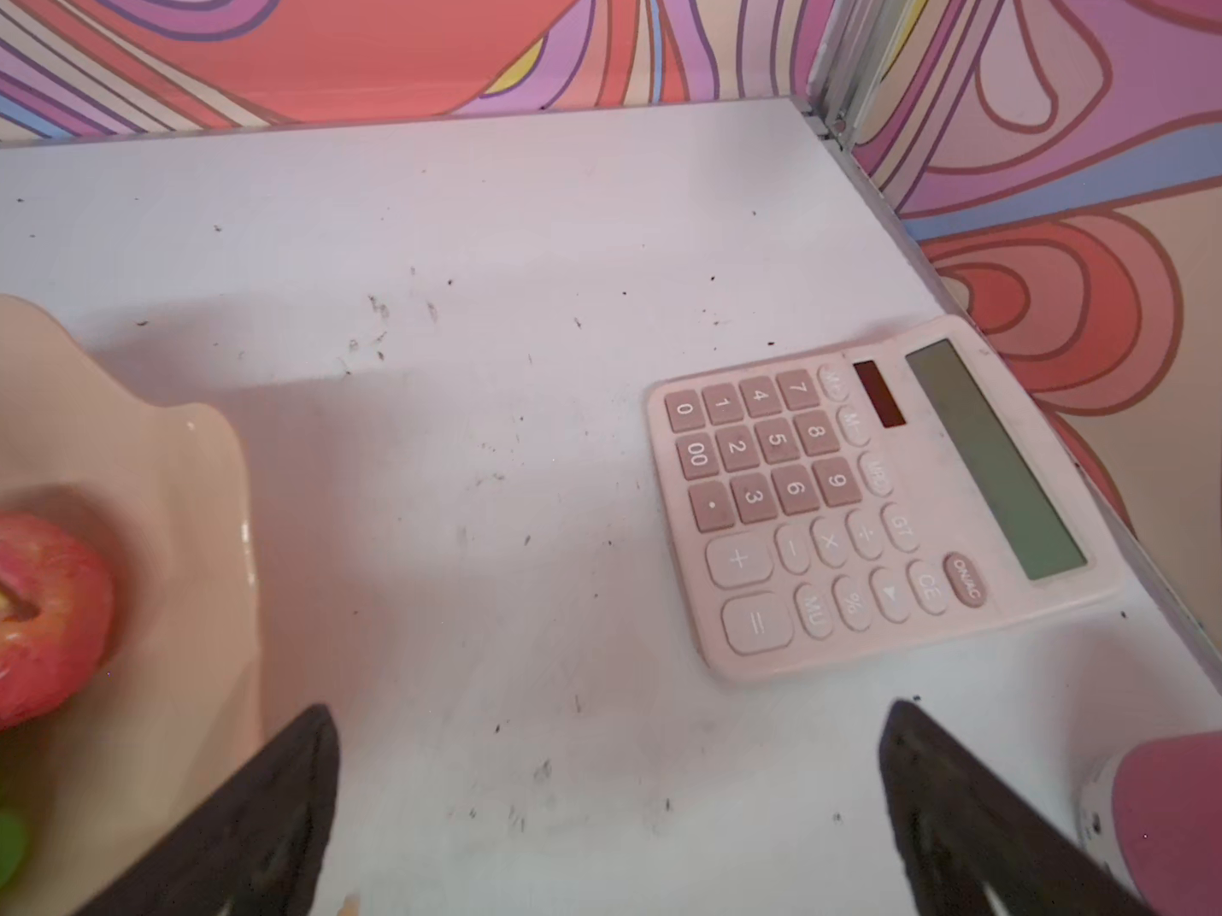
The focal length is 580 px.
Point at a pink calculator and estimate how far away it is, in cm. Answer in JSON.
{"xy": [886, 513], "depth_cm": 23.9}
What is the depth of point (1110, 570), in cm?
22.1
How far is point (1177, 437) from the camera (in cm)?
27.4
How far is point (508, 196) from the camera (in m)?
0.364
